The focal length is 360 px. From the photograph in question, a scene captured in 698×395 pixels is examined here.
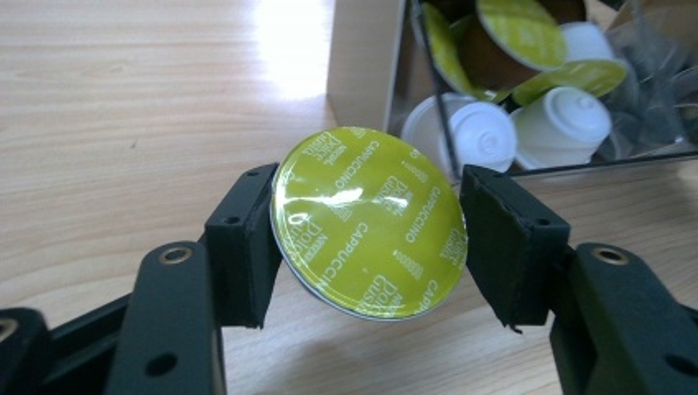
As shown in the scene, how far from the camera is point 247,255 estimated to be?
71mm

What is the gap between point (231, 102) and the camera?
0.866 ft

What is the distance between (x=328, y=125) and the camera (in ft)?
0.860

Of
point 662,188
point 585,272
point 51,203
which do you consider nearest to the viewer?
point 585,272

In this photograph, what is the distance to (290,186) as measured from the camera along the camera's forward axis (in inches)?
3.10

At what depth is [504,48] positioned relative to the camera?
15.7 centimetres

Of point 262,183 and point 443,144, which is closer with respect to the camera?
point 262,183

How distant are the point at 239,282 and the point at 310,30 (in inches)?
13.00

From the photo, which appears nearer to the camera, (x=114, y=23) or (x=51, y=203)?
(x=51, y=203)

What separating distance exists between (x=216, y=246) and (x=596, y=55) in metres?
0.198

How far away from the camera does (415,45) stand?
0.151 meters

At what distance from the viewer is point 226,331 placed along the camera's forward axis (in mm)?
163

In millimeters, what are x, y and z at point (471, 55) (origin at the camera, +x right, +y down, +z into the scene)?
(60, -70, 175)

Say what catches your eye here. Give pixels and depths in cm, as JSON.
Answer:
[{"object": "green-lidded coffee capsule", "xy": [371, 232], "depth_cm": 7.9}, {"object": "organizer", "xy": [362, 56], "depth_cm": 19.8}]

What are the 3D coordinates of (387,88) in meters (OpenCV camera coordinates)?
(0.019, -0.053, 0.172)

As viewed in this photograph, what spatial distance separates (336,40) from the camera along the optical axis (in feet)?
0.802

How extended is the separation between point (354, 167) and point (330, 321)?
10.9 centimetres

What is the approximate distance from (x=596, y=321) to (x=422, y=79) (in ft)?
0.398
